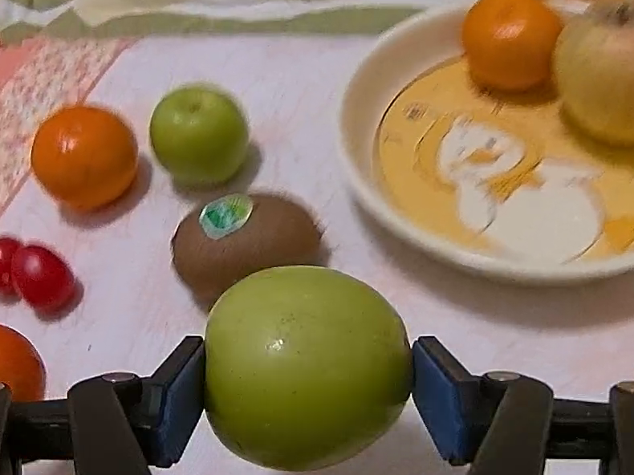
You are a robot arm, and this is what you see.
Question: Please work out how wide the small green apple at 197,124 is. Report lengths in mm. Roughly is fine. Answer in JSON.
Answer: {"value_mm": 51}

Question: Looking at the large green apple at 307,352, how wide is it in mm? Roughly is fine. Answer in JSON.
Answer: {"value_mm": 45}

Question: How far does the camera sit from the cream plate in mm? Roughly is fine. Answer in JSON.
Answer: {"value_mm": 331}

